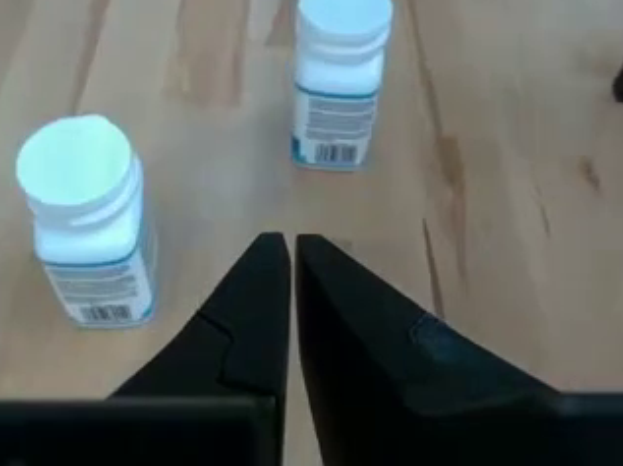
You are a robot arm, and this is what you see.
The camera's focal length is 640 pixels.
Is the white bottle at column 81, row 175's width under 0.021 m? Nope.
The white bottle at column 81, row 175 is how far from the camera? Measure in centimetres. Approx. 21.0 cm.
